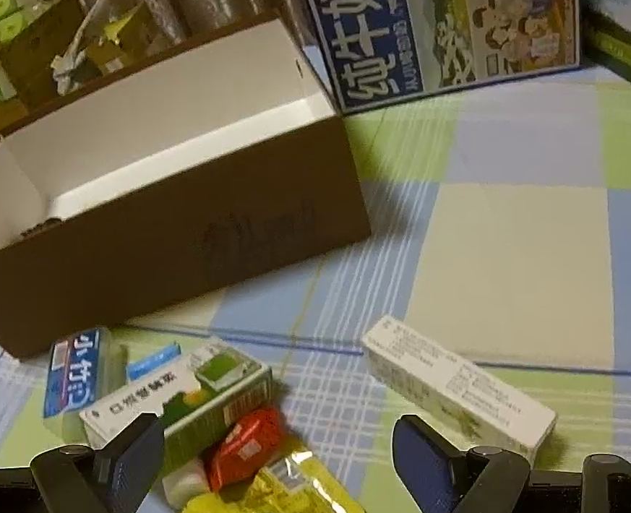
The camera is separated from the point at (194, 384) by 32.0 cm.
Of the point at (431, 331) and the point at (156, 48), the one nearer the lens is the point at (431, 331).
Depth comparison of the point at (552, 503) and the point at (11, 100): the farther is the point at (11, 100).
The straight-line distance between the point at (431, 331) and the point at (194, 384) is 15.9 cm.
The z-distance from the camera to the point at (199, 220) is 37.5 cm.
